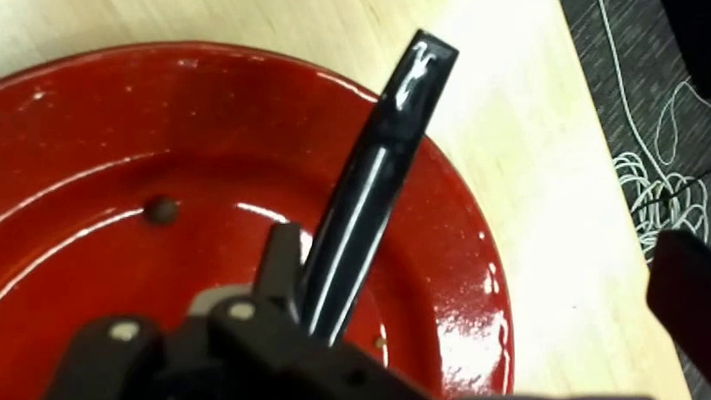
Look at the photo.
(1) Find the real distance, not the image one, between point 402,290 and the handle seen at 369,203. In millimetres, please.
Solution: 108 millimetres.
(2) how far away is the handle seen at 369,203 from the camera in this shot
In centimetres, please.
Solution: 14.9 centimetres.
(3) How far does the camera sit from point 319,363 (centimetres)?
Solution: 9.3 centimetres.
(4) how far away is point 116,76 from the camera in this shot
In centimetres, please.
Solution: 17.9 centimetres.
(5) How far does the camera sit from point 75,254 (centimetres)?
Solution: 20.1 centimetres.
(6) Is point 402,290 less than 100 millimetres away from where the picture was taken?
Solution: No.
